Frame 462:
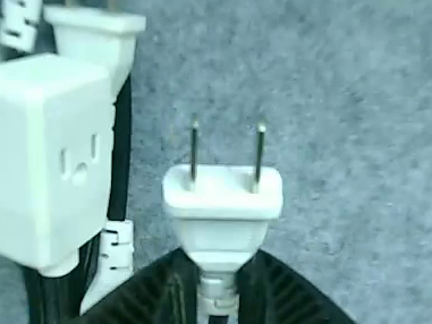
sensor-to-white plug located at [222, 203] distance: 109 mm
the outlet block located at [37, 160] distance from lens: 118 mm
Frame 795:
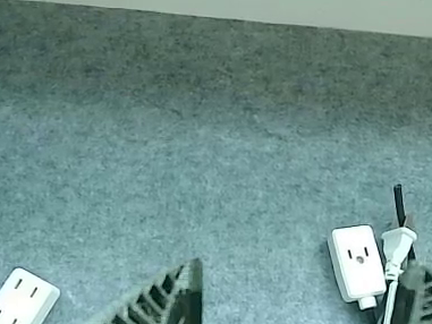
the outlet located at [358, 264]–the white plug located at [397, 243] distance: 34 mm
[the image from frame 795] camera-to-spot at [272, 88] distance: 429 mm
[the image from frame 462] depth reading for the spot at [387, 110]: 159 mm
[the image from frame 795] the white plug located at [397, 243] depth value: 353 mm
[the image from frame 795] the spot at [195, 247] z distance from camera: 364 mm
